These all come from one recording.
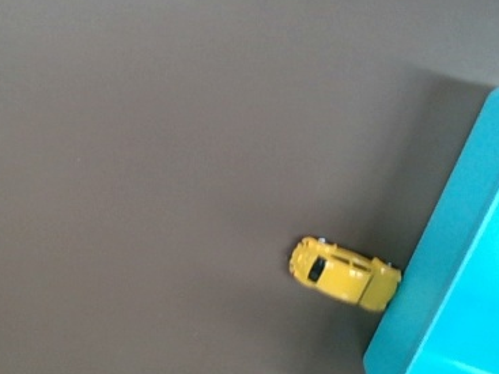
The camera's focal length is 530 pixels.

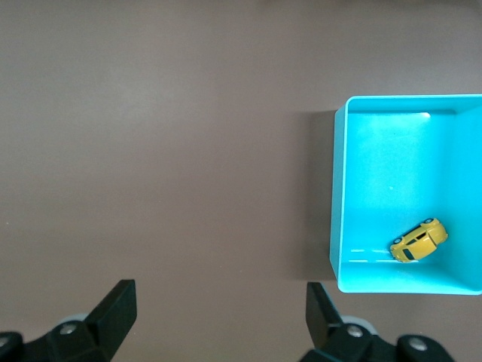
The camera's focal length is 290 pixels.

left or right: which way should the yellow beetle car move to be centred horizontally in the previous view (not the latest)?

left

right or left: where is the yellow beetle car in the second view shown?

right

